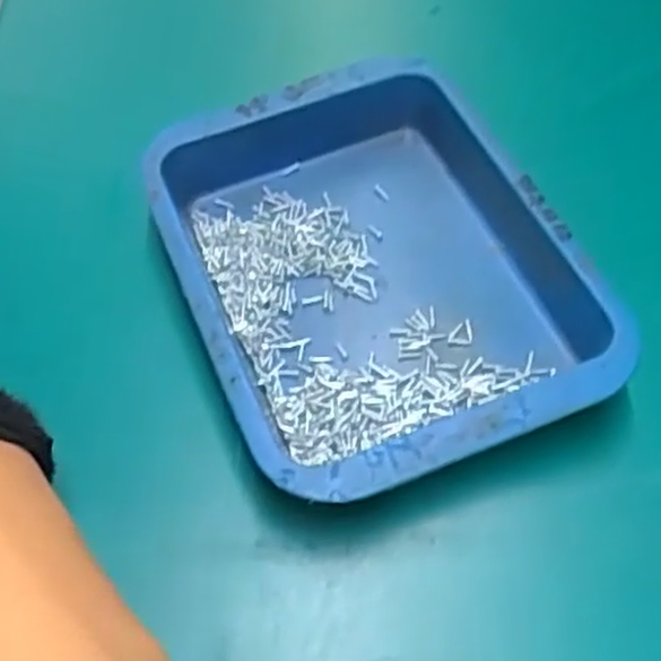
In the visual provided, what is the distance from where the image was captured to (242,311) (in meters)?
0.29

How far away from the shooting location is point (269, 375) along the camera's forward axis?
10.88 inches

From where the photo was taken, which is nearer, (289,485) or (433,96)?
(289,485)

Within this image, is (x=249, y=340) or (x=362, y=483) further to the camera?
(x=249, y=340)

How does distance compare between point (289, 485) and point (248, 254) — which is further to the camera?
point (248, 254)

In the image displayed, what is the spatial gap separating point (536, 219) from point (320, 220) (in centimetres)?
7.5

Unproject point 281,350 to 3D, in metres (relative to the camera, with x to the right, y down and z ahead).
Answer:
(-0.016, 0.007, 0.281)

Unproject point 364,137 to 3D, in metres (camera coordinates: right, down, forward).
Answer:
(0.013, -0.073, 0.331)

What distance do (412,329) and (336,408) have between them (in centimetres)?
3.9

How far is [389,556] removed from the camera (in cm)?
25.2

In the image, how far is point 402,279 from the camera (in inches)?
11.66

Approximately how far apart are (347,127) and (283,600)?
17.5 centimetres

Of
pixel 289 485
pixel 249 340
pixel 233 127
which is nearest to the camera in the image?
pixel 289 485

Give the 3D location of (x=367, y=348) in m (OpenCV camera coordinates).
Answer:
(0.012, 0.006, 0.278)

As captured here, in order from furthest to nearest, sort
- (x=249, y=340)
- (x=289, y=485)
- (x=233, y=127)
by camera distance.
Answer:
(x=233, y=127) > (x=249, y=340) > (x=289, y=485)

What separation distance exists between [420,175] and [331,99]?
0.139 ft

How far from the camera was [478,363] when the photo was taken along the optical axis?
0.27 metres

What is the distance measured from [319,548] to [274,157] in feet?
0.49

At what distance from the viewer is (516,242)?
0.28 meters

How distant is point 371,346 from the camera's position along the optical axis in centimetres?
27.8

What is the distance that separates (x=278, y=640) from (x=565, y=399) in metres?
0.10

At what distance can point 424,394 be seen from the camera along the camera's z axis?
269 mm

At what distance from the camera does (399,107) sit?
0.33 meters
